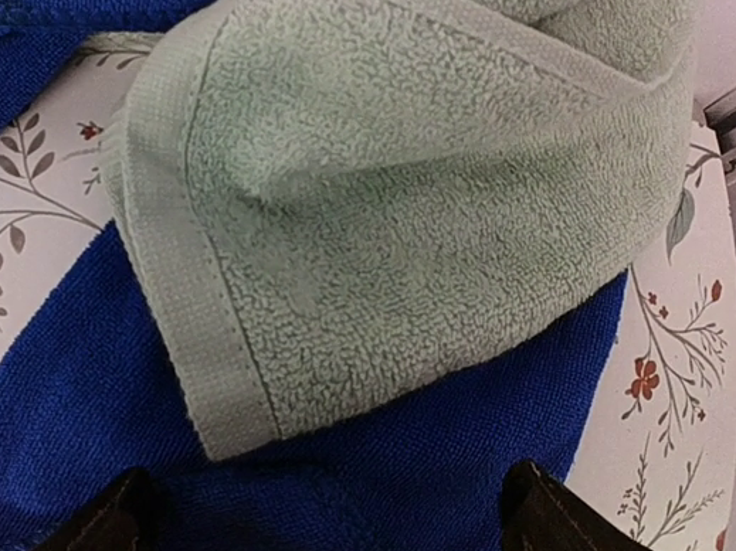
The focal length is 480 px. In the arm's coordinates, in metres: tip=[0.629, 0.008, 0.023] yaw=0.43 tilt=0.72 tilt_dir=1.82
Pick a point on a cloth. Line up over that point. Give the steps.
Cloth: pixel (375, 500)
Going straight down, the gripper lands at: (329, 493)
Error right in the picture: about 0.011 m
Error up in the picture: about -0.003 m
Picture right, in the arm's axes = (cos(yaw), sin(yaw)) = (cos(0.43), sin(0.43)) = (0.909, 0.417)
Picture up, in the arm's axes = (-sin(yaw), cos(yaw)) = (-0.417, 0.909)
Move = error right * picture right + error up * picture up = 0.011 * (0.909, 0.417) + (-0.003) * (-0.417, 0.909) = (0.011, 0.002) m
Target = tip + move = (0.629, 0.008) + (0.011, 0.002) = (0.640, 0.010) m
Length of the move = sqrt(0.011^2 + 0.002^2) = 0.011 m
Lined up before the move (within 0.02 m)? 0.011 < 0.02, so yes
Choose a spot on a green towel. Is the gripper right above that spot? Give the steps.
Green towel: pixel (375, 172)
Going straight down, the gripper lands at: (329, 493)
Error right in the picture: about 0.010 m
Error up in the picture: about 0.067 m
Picture right, in the arm's axes = (cos(yaw), sin(yaw)) = (cos(0.43), sin(0.43)) = (0.909, 0.417)
Picture up, in the arm's axes = (-sin(yaw), cos(yaw)) = (-0.417, 0.909)
Move = error right * picture right + error up * picture up = 0.010 * (0.909, 0.417) + 0.067 * (-0.417, 0.909) = (-0.019, 0.065) m
Target = tip + move = (0.629, 0.008) + (-0.019, 0.065) = (0.610, 0.073) m
Length of the move = sqrt((-0.019)^2 + 0.065^2) = 0.068 m
Lined up (within 0.02 m)? 0.068 >= 0.02, so no
